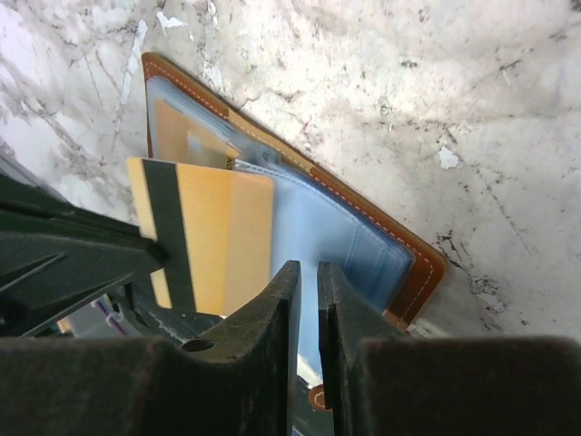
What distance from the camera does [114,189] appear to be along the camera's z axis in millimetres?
299

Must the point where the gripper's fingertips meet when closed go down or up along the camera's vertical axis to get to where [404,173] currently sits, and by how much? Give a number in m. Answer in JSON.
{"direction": "up", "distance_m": 0.033}

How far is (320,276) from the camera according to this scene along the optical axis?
0.14m

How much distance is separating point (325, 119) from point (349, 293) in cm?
5.8

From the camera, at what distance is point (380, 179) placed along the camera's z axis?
0.12 m

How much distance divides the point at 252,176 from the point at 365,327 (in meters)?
0.08

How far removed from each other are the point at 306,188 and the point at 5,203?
11.8 centimetres

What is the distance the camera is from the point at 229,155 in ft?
0.52

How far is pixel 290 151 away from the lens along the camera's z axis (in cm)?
14.4

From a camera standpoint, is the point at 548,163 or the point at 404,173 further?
the point at 404,173

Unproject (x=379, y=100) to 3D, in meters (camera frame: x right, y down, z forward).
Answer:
(0.026, -0.034, 0.112)

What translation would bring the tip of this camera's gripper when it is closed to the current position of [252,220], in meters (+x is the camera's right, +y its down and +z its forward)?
(-0.023, -0.018, 0.008)

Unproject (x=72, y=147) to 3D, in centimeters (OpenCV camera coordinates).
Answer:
(-17.0, -5.5, 32.6)

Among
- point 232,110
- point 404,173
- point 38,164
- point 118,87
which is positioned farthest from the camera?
point 38,164

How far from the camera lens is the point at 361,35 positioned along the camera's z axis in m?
0.11

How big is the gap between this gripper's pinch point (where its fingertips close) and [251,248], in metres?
0.03

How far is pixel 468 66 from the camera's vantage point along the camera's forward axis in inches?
3.57

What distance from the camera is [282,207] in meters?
0.15

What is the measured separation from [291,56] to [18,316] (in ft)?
0.53

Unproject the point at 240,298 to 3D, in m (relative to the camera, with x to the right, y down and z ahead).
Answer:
(-0.023, 0.037, 0.183)

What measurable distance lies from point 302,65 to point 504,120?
0.214 feet

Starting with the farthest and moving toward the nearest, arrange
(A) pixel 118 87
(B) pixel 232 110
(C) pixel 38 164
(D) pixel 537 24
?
(C) pixel 38 164
(A) pixel 118 87
(B) pixel 232 110
(D) pixel 537 24

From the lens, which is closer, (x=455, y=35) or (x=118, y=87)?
(x=455, y=35)

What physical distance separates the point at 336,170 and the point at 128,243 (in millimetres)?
90

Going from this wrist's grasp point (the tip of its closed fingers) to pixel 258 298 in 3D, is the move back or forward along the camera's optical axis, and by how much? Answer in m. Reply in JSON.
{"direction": "back", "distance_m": 0.043}

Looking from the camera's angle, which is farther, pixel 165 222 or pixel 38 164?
pixel 38 164

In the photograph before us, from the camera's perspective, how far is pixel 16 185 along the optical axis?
6.71 inches
